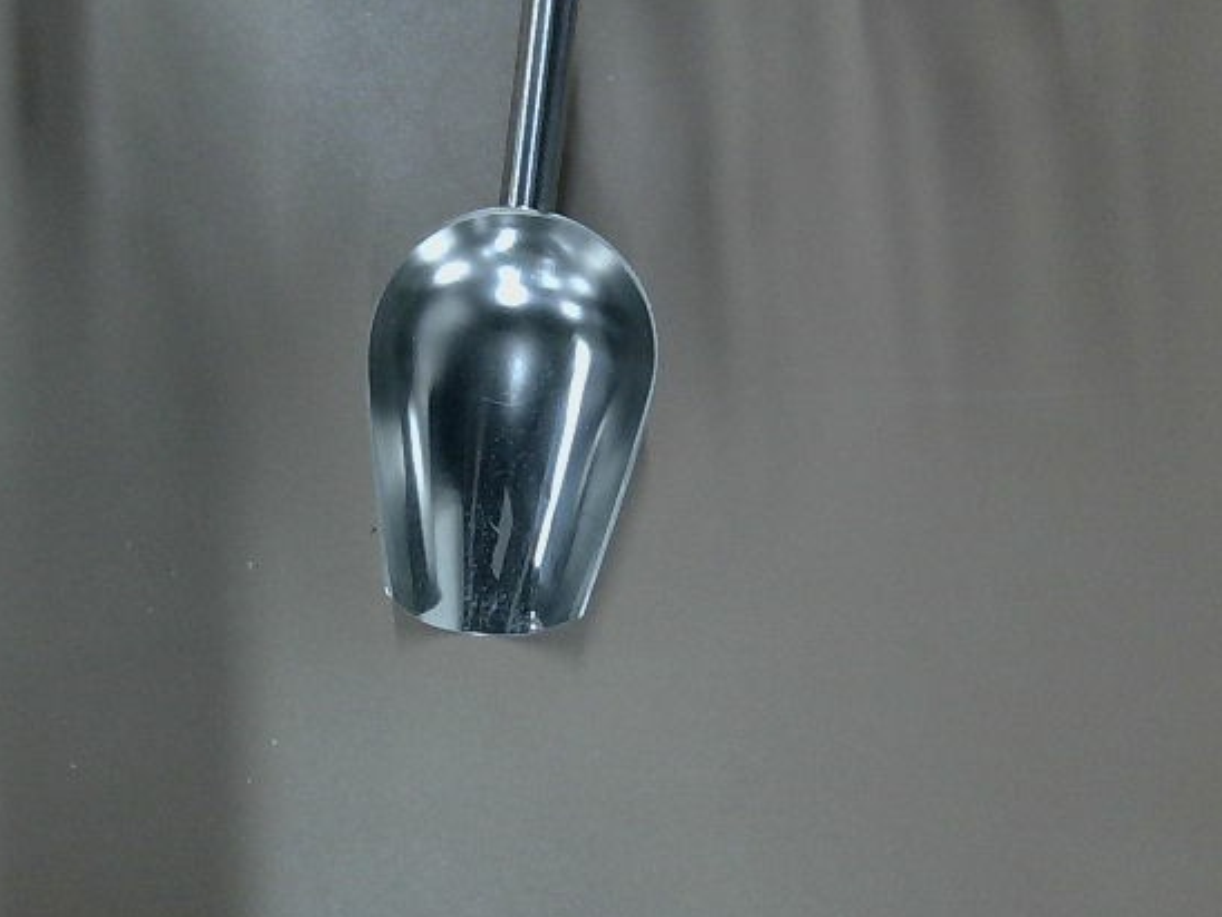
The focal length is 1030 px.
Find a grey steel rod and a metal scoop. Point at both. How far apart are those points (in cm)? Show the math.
Grey steel rod: at (525, 172), depth ~ 33.9 cm
Metal scoop: at (516, 340), depth ~ 34.1 cm
Difference across the image ~ 5.5 cm
Depth difference = 34.1 - 33.9 = 0.2 cm
Distance = sqrt(difference across the image**2 + depth difference**2) = sqrt(5.5**2 + 0.2**2) = 5.5 cm
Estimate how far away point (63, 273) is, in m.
0.37
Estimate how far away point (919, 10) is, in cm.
39.8
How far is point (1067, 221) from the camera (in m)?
0.40
